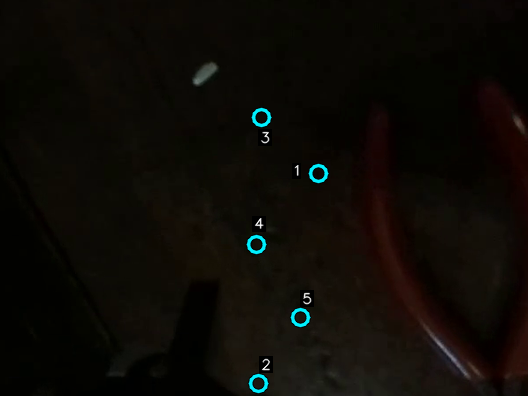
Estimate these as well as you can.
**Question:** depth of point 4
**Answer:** 0.195 m.

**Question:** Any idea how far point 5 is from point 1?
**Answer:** 0.048 m.

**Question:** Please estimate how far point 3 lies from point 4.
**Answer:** 0.040 m.

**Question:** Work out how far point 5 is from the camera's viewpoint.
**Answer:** 0.199 m.

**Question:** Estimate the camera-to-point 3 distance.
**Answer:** 0.179 m.

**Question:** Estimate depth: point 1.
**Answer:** 0.179 m.

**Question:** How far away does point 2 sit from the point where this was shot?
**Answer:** 0.215 m.

